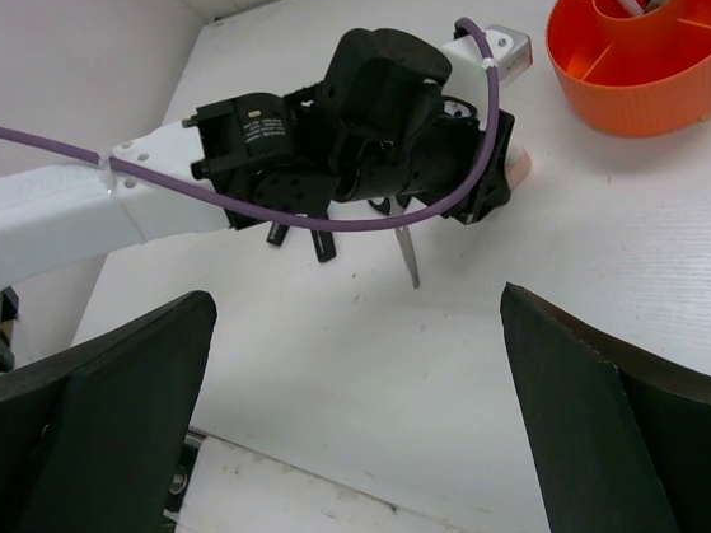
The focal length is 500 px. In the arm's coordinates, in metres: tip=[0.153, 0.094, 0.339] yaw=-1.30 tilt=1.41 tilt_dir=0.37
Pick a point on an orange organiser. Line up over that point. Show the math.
Orange organiser: at (621, 57)
Going straight down, the gripper lands at: (583, 429)
Offset right in the picture ~ 0.101 m
Offset up in the picture ~ 0.264 m
Picture right, in the arm's axes = (cos(yaw), sin(yaw)) = (cos(-1.30), sin(-1.30)) = (0.267, -0.964)
Picture up, in the arm's axes = (-sin(yaw), cos(yaw)) = (0.964, 0.267)
Move = offset right * picture right + offset up * picture up = 0.101 * (0.267, -0.964) + 0.264 * (0.964, 0.267) = (0.281, -0.027) m
Target = tip + move = (0.153, 0.094) + (0.281, -0.027) = (0.434, 0.067) m
Length of the move = sqrt(0.281**2 + (-0.027)**2) = 0.282 m
Lined up before the move (within 0.02 m)? 0.282 >= 0.02, so no
